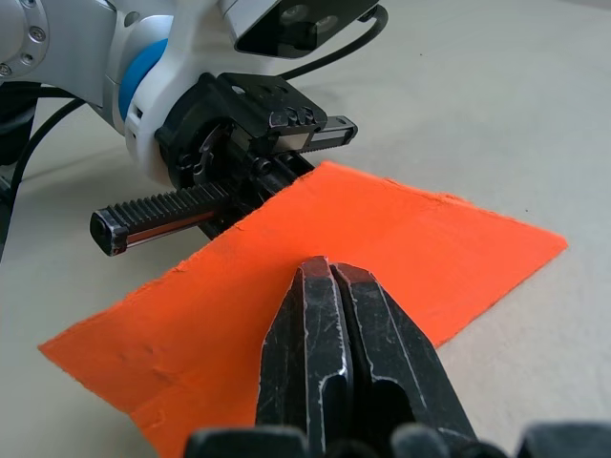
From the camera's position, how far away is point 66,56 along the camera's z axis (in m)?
0.147

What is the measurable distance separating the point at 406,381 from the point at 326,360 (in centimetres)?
1.3

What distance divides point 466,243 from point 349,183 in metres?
0.042

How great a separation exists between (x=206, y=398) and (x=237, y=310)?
0.024 m

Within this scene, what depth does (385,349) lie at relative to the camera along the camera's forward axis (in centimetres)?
6.3

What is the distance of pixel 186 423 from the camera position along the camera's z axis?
0.307 ft

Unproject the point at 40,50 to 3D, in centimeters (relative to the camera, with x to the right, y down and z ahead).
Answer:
(-10.3, -6.9, 14.3)

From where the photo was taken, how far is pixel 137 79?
14.3cm

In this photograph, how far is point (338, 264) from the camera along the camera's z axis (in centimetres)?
9.5

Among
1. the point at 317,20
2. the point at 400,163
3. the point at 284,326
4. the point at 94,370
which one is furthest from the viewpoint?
the point at 400,163

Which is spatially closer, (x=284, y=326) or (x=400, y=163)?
(x=284, y=326)

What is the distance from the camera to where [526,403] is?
0.110 metres

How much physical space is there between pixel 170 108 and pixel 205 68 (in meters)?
0.020

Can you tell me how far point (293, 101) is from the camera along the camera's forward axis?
14.4 cm

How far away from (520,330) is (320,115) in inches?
4.17

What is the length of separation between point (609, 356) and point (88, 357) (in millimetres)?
152

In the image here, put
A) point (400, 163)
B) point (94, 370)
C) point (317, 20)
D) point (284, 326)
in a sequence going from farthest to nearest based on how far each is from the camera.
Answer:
point (400, 163) → point (317, 20) → point (94, 370) → point (284, 326)

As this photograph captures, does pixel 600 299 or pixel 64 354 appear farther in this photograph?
pixel 600 299

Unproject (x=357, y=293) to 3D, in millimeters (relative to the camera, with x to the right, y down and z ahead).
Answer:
(10, 13, 75)

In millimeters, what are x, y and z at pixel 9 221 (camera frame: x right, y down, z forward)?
(-168, -3, 209)

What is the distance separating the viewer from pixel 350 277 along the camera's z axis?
83 mm

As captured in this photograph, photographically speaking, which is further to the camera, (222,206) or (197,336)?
(222,206)

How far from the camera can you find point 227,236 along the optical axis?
4.45 inches
